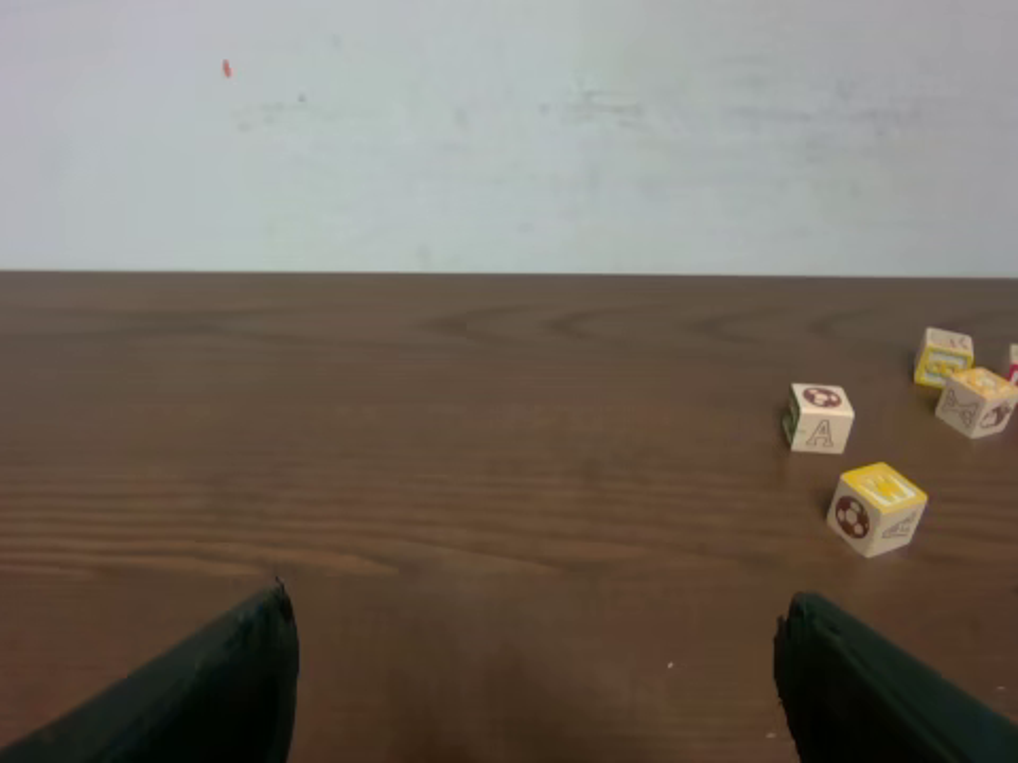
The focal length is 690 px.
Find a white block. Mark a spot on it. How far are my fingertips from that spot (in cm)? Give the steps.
Where the fingertips would meet: pixel (532, 627), depth ≈ 9.5 cm
White block: pixel (821, 416), depth ≈ 39.1 cm
Ahead = object depth − fingertip depth = 39.1 − 9.5 = 29.6 cm
Right of the fingertips ≈ 16.1 cm
Down from the fingertips ≈ -1.5 cm
Distance = √(ahead² + right² + down²) = √(29.6² + 16.1² + (-1.5)²) = 33.7 cm
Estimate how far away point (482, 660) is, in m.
0.280
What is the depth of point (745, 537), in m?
0.345
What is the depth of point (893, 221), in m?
0.604
